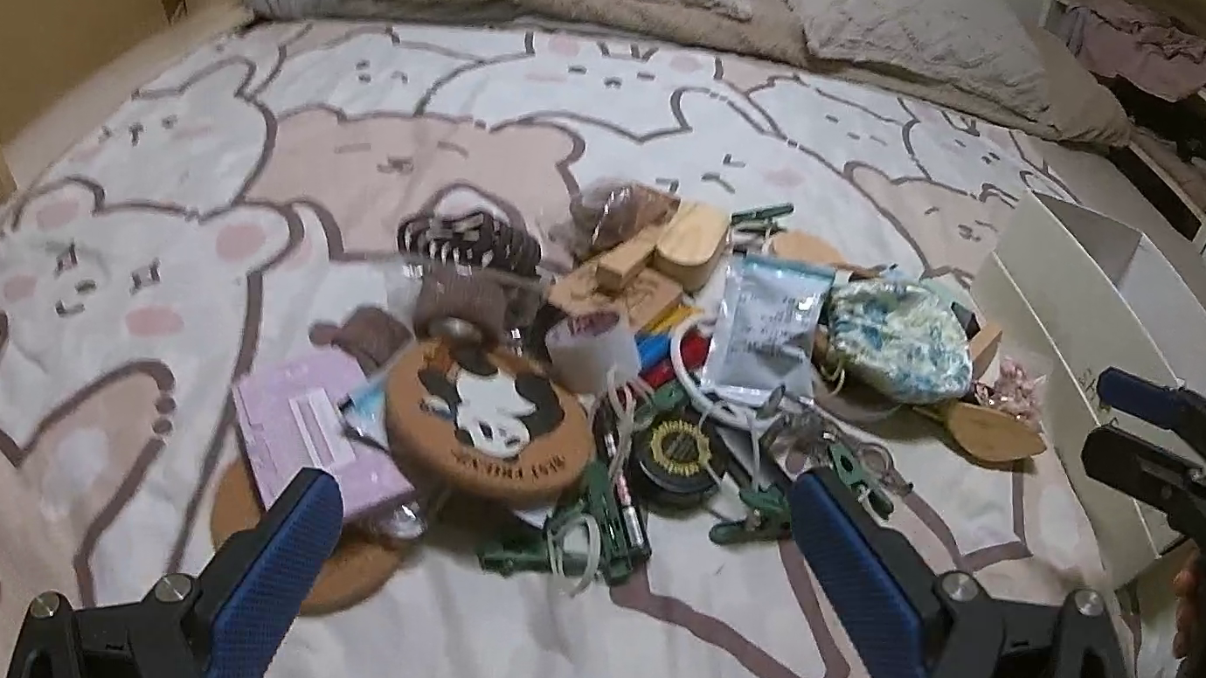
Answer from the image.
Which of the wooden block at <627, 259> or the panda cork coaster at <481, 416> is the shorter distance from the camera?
the panda cork coaster

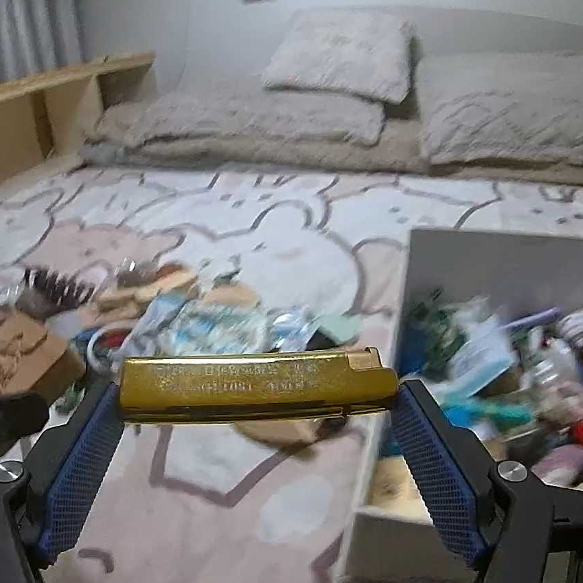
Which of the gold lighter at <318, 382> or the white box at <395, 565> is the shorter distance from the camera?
the gold lighter

